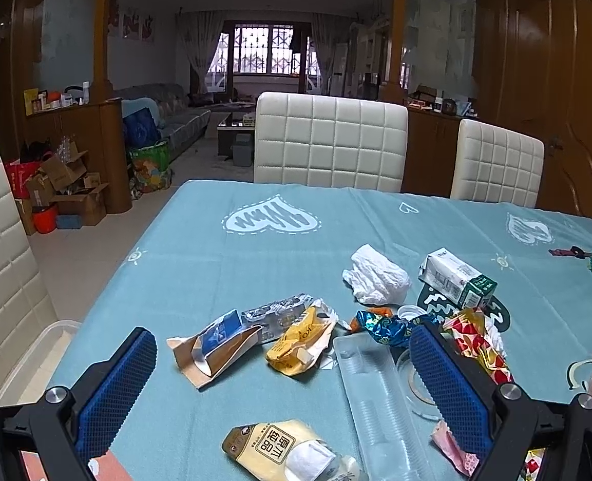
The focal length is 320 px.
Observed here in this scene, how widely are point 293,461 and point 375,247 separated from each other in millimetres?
369

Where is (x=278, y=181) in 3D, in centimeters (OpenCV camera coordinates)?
(-4.5, -15.1, 79.7)

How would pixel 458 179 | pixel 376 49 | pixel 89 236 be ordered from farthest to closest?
1. pixel 376 49
2. pixel 89 236
3. pixel 458 179

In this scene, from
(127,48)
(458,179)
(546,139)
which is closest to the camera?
(458,179)

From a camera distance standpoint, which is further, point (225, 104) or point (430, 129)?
point (225, 104)

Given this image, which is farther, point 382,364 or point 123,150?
point 123,150

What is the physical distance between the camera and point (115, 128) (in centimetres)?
189.2

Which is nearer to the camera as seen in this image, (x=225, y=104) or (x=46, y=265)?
(x=46, y=265)

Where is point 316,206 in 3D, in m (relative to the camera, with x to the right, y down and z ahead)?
(0.040, -0.067, 0.610)

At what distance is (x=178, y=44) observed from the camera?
4586mm

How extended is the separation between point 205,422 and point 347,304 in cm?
21.3

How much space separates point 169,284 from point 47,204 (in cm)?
218.2

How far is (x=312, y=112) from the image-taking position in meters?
0.743

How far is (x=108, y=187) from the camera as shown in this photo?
2037 mm

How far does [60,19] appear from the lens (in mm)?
1523

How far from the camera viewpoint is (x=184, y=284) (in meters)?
0.375

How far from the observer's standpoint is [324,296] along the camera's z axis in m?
0.379

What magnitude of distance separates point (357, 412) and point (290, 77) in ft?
18.235

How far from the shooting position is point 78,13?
1655mm

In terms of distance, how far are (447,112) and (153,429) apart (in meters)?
2.448

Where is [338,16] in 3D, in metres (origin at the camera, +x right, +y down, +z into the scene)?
(0.790, -3.923, 4.485)

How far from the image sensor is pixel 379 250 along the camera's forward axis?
0.480 m

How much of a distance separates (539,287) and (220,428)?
518 millimetres
